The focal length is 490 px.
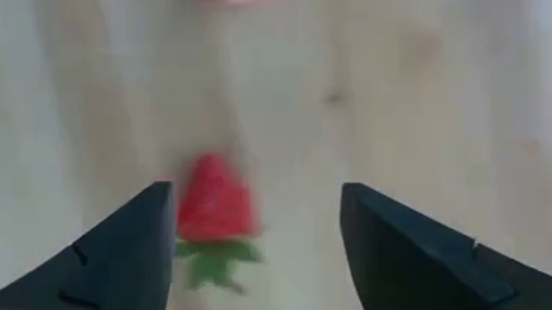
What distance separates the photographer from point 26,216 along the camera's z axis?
0.19 metres

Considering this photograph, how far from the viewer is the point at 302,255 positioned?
217mm

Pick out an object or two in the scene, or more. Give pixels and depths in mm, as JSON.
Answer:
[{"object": "strawberry", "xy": [215, 208], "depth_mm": 202}]

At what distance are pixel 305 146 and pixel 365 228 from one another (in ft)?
0.37

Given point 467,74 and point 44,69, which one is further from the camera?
point 467,74

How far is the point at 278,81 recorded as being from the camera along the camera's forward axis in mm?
202

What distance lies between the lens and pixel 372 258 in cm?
9.5

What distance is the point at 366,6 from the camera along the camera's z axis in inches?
8.01

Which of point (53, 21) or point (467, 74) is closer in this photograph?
point (53, 21)

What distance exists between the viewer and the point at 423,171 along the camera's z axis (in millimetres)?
220

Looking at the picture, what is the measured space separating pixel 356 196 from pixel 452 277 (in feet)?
0.11

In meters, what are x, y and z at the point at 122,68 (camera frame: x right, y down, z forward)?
(-0.062, -0.035, 0.190)

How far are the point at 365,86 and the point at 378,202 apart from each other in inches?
4.68

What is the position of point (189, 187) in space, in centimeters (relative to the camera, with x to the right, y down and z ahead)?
(-3.6, 1.3, 20.2)

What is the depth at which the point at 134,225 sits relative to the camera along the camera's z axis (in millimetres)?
80

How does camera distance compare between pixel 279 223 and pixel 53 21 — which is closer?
pixel 53 21

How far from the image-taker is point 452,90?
21.6cm

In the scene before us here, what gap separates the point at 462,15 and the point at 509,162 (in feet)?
0.22
